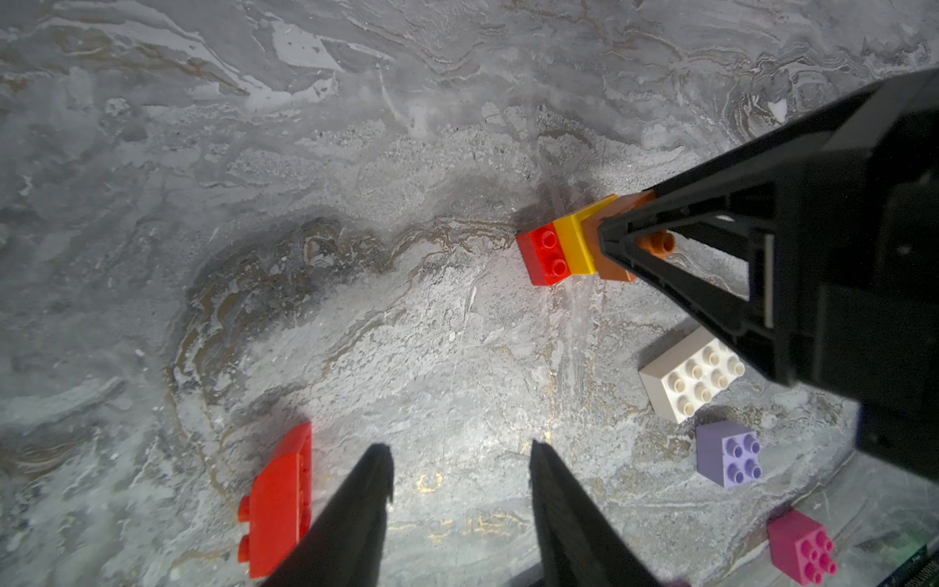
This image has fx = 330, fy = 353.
Input: A speaker who always confuses left and right asks for 'the right one' of the pink brick located at (800,543) and the yellow brick located at (569,229) in this picture. Which do they actually want, the yellow brick located at (569,229) or the pink brick located at (800,543)?
Output: the yellow brick
Input: If the yellow brick located at (569,229) tows the pink brick located at (800,543) behind it, which way is the pair heading in the image, right or left?
Output: left
